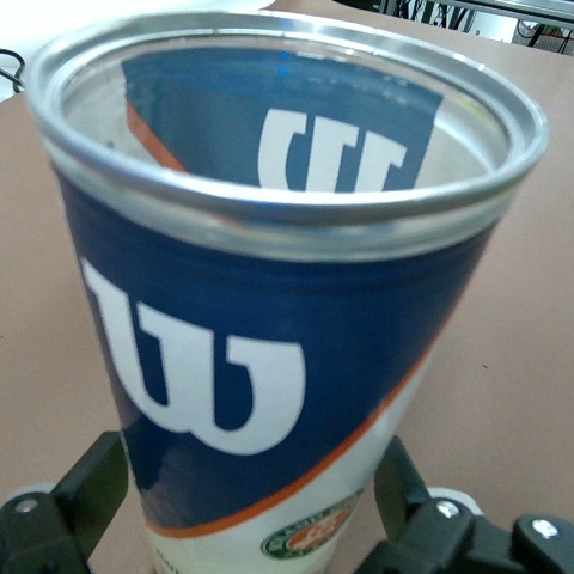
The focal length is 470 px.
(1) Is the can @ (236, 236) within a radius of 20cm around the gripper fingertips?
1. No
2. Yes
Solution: 2
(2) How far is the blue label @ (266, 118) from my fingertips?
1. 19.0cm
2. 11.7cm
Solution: 2
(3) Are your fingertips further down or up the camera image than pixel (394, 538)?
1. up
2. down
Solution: 1
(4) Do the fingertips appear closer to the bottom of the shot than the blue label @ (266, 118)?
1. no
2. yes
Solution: 2
